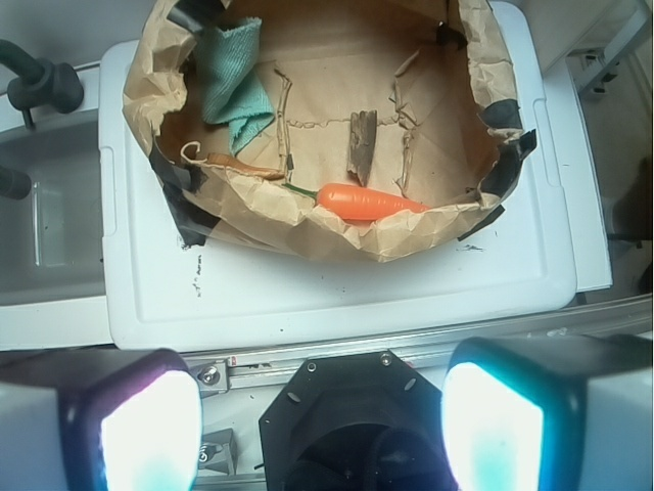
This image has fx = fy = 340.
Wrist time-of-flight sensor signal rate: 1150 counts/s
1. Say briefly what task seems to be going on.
Possibly picking items from a paper bag
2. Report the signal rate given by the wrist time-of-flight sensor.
1150 counts/s
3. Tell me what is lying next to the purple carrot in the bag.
The carrot-shaped object is orange, not purple, and twigs and a piece of wood lie near it.
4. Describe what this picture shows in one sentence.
A robot's wrist or gripper camera looks down at an open brown paper bag on a white plastic surface, holding an orange carrot-shaped object, a teal cloth, a piece of wood and some twigs.
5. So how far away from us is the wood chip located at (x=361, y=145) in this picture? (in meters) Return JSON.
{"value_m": 0.288}
